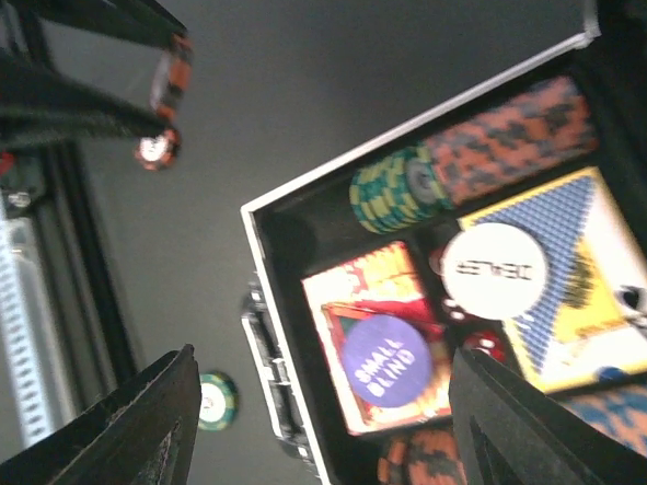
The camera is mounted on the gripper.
### Relative to the gripper's fingertips, what are the x, y and z of the white dealer button? Camera axes x forward, y left, z up; units millimeters.
[112, -86, 11]

### Express the purple small-blind chip's location in a fingertip-centered frame whose axes match the camera (x forward, y left, z up). Units: millimeters.
[120, -37, -35]

